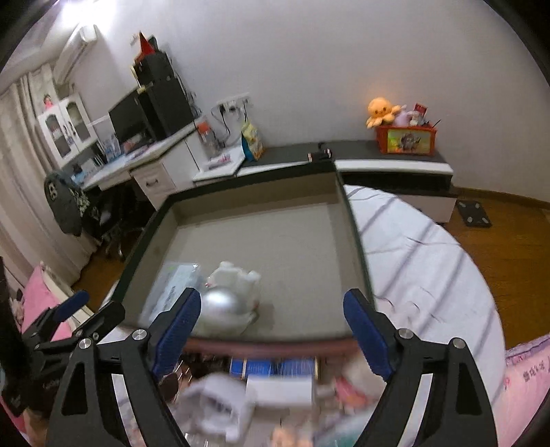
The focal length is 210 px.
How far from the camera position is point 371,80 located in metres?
0.844

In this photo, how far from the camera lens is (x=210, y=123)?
50.77 inches

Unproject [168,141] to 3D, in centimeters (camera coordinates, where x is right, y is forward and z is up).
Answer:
(-56.9, 100.4, 52.6)

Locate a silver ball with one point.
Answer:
(220, 304)

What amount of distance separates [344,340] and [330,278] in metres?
0.091

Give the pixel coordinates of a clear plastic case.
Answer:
(171,285)

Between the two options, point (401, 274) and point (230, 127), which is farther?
point (230, 127)

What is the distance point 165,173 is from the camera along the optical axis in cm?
102.6

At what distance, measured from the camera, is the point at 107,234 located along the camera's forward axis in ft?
5.034

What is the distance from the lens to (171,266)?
0.239 meters

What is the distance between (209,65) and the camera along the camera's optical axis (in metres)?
0.978

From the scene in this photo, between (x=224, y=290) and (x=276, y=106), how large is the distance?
4.176 feet

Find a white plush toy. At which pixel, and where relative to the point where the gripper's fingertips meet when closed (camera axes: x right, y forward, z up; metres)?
(233, 275), offset (-0.033, 0.049, 0.003)

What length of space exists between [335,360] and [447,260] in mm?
166

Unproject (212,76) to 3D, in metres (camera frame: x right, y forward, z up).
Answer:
(-0.374, 1.037, 1.017)

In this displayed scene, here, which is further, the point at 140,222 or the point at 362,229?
the point at 140,222

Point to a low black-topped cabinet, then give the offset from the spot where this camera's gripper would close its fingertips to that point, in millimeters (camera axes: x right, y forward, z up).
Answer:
(392, 159), offset (610, 763, 420)

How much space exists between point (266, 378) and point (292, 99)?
131.5 cm

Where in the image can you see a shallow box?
(350,220)

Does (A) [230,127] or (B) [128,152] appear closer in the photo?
(A) [230,127]

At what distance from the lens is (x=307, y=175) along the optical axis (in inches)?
11.50

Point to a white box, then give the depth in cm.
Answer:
(280, 390), 12.0 cm

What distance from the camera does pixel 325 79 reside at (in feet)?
3.029
